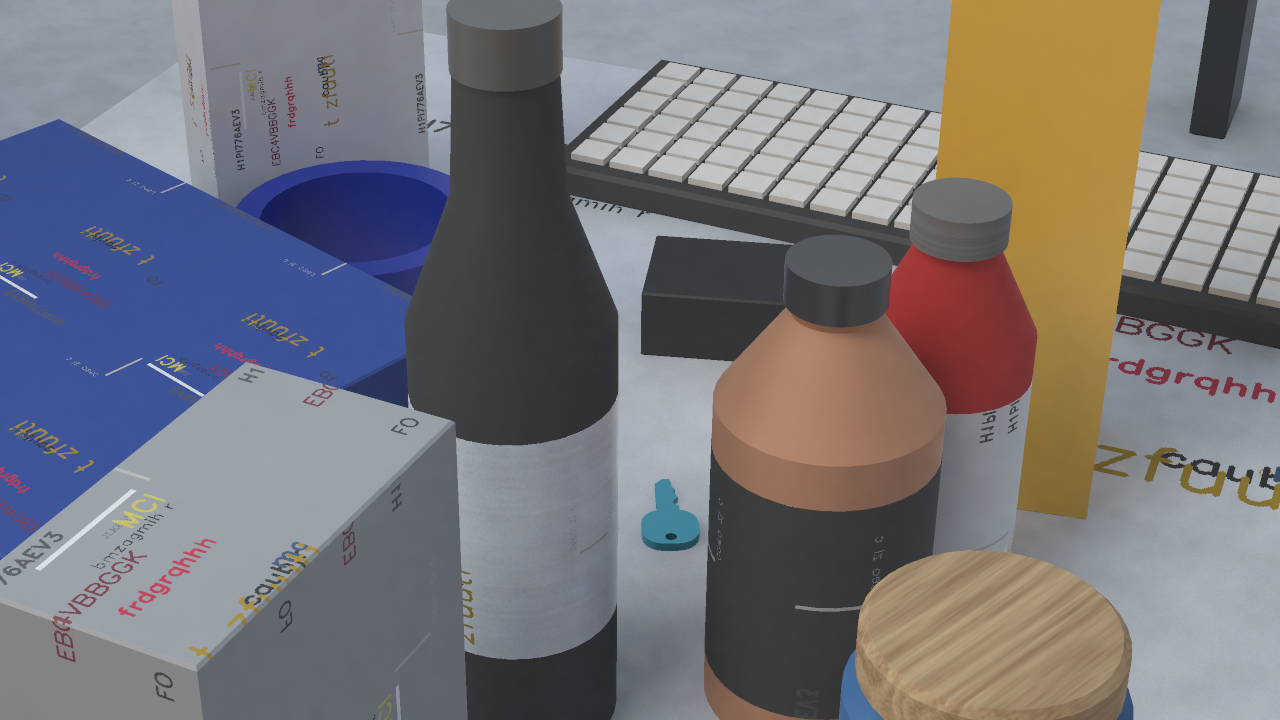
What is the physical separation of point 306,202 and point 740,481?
0.324 m

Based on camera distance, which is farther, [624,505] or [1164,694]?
[624,505]

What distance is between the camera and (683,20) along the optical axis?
10.674 feet

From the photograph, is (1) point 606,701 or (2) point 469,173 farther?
(1) point 606,701

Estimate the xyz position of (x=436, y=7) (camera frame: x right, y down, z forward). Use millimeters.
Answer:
(-308, -534, 3287)

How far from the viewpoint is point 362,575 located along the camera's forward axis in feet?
1.636

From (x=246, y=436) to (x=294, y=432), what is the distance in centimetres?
1.1

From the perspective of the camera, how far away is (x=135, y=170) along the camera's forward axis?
81.2 centimetres

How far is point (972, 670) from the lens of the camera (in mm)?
465

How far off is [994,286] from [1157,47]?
2.649 metres

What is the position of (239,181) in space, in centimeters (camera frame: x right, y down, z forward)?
(-16.2, -7.2, 87.8)

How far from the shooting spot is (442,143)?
3.340 feet

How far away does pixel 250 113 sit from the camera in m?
0.866

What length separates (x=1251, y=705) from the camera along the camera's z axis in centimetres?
68.1

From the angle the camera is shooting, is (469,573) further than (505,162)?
Yes

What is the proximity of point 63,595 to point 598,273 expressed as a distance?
19.1 centimetres

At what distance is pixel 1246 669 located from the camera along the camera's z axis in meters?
0.696
